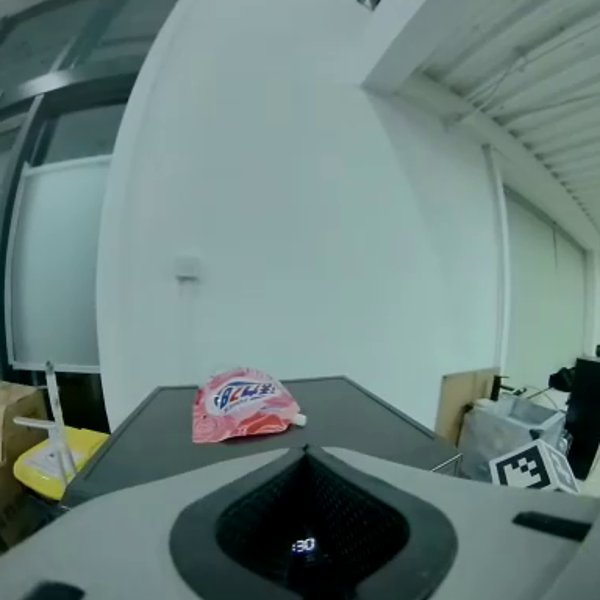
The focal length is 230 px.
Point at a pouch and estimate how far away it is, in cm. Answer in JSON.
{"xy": [242, 403], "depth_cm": 45.1}
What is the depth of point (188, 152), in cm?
80.4
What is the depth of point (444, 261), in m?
1.196
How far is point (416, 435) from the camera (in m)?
0.390
